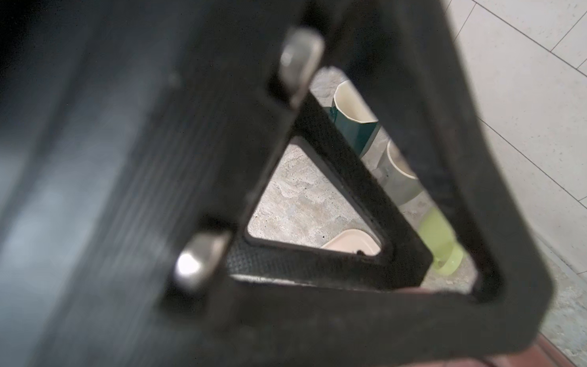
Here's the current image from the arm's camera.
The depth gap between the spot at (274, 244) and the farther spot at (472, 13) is 33.7 cm.
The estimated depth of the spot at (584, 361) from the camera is 34.1 cm.
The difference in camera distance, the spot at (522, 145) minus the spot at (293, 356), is 39.4 cm.
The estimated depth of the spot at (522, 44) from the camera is 38.4 cm.
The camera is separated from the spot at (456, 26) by 44.7 cm.
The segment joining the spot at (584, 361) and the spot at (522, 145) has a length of 30.6 cm.
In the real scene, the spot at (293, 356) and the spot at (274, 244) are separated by 5.0 cm, point to point.
